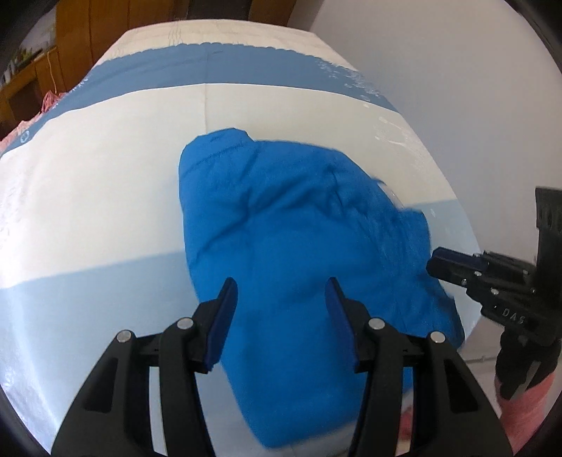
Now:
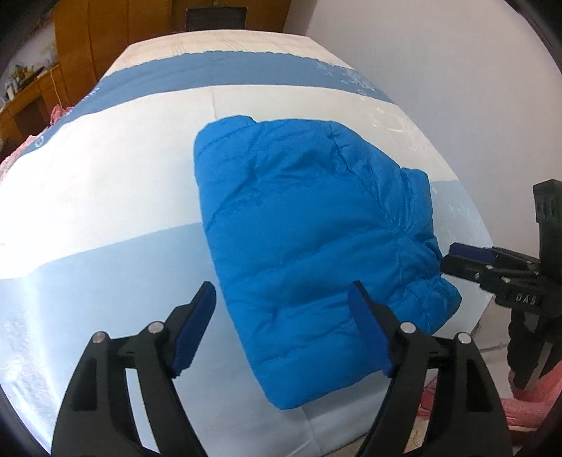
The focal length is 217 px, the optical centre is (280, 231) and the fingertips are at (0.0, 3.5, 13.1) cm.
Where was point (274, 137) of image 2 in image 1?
[271, 166]
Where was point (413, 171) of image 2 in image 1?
[412, 215]
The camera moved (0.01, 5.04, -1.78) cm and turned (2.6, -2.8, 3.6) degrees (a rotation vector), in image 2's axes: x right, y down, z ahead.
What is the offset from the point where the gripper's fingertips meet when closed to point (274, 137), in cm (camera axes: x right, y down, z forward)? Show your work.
In image 1: (271, 166)
Lens distortion: too large to triangulate
Estimated depth ≈ 22.0 cm
Right of the camera ≈ -0.6 cm
Down from the camera ≈ -10.1 cm
From the fingertips = (right, down, depth) − fingertips = (-0.6, -10.1, 22.0) − (0.0, 3.5, 13.1) = (-0.6, -13.6, 8.9) cm
Would the fingertips close on that exact spot? no
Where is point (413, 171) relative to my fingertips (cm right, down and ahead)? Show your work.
In image 1: (412, 215)
Lens distortion: too large to triangulate
Estimated depth ≈ 23.1 cm
Right of the camera ≈ 16.9 cm
Down from the camera ≈ -7.6 cm
From the fingertips = (right, down, depth) − fingertips = (16.9, -7.6, 23.1) − (0.0, 3.5, 13.1) = (16.9, -11.1, 10.0) cm
Would the fingertips close on that exact spot? no
